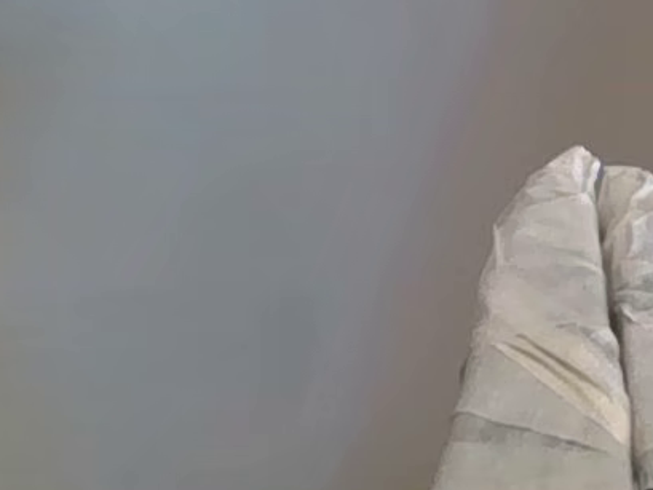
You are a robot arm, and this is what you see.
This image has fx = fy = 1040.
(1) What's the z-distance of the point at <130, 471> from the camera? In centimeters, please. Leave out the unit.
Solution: 37.6
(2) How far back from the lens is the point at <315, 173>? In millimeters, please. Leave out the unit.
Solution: 334
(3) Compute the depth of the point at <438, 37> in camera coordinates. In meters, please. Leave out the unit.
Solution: 0.322
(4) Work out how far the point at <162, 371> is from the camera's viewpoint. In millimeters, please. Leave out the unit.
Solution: 354
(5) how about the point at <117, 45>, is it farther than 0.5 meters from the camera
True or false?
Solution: False.
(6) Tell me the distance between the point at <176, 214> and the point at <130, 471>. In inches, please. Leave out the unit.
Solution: 4.2
